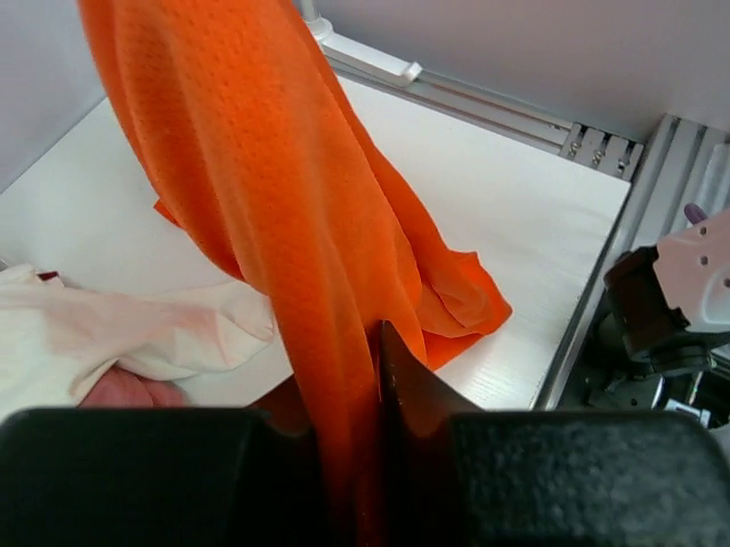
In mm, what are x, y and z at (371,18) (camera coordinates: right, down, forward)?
(3, -379, 649)

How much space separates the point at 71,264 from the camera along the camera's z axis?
1.740 ft

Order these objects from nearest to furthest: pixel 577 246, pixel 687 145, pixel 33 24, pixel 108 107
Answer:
pixel 577 246
pixel 687 145
pixel 33 24
pixel 108 107

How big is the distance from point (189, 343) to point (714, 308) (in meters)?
0.407

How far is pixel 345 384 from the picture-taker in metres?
0.090

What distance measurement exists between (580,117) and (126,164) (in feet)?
2.003

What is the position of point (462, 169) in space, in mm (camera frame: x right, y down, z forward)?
(113, -131, 540)

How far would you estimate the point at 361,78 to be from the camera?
63.4 cm

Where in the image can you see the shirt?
(262, 171)

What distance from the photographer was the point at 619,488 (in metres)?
0.031

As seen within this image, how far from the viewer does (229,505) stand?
30 millimetres

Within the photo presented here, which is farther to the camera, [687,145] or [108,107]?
[108,107]

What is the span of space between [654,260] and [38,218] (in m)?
0.677

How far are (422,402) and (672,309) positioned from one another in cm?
27.5

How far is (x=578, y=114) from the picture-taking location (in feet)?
1.923

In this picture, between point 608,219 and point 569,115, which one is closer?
point 608,219

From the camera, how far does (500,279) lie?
1.545 feet

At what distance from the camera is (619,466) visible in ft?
0.104
